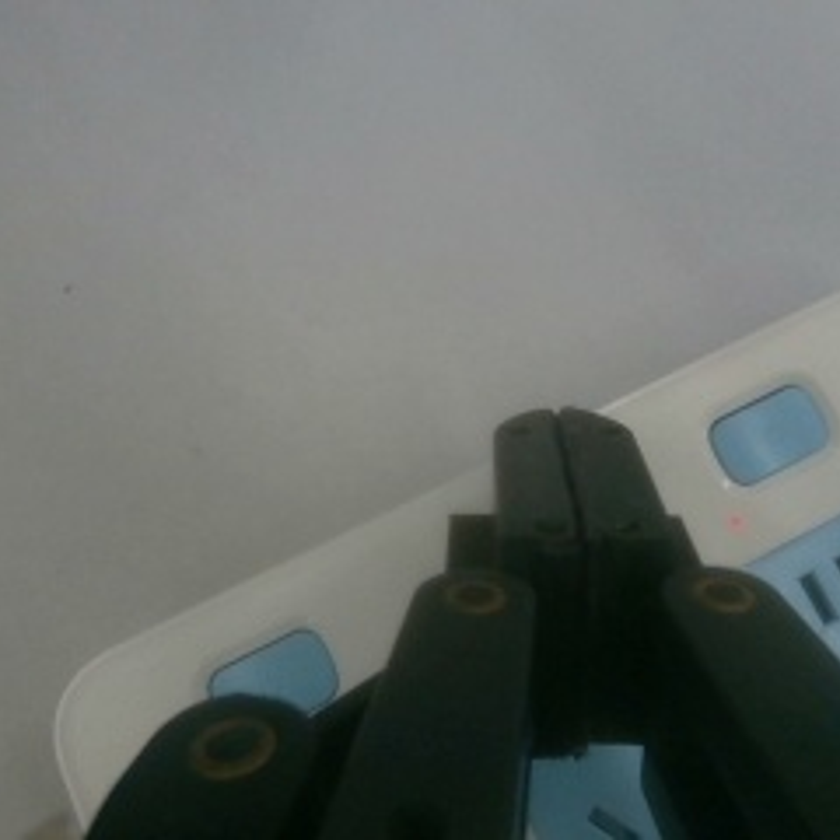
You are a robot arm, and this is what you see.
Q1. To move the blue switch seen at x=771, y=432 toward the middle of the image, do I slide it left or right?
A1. left

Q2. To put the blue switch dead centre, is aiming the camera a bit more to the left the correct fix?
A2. no

